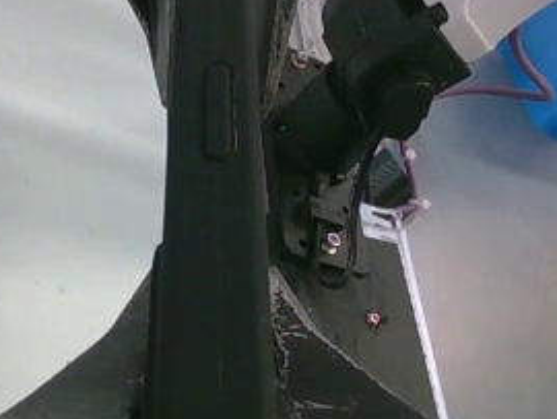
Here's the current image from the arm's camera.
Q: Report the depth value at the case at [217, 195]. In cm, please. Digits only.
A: 10.1
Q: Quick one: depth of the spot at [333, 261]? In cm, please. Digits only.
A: 51.9
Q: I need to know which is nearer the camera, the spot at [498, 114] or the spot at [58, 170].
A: spot at [58, 170]
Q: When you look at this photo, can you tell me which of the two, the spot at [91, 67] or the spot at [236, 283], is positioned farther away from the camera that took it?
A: spot at [91, 67]
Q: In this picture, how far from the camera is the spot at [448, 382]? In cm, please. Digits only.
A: 53.6
